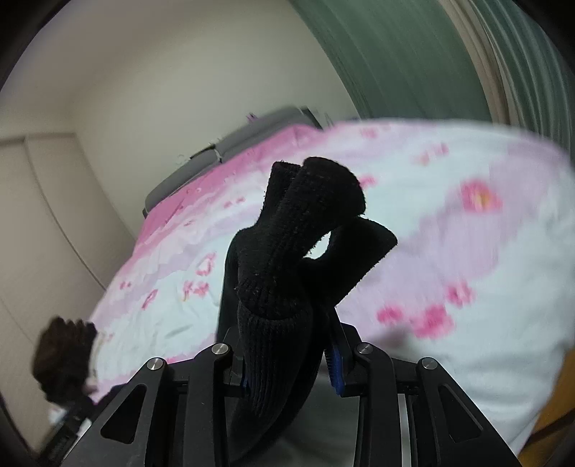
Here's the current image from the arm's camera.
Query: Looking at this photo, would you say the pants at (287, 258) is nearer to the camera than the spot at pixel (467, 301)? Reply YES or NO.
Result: YES.
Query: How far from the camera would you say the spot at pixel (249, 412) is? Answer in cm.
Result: 6.9 cm.
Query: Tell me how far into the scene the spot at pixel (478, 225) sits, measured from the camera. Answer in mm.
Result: 217 mm.
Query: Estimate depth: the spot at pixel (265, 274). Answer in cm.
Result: 6.1 cm.
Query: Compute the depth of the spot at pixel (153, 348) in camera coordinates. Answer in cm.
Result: 34.2 cm.
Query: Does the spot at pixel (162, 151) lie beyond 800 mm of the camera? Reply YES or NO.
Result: YES.
